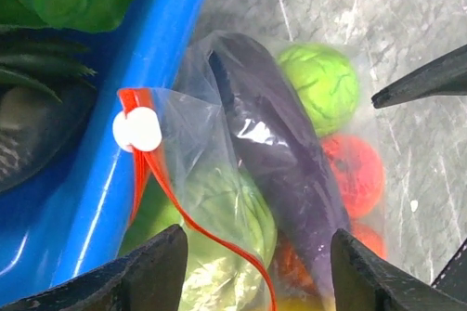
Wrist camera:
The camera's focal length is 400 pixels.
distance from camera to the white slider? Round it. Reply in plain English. The camera is 14 centimetres from the white slider.
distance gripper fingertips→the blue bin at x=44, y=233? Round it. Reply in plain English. I'd put it at 16 centimetres.
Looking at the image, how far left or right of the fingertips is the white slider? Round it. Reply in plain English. For the white slider: 4 centimetres to the left.
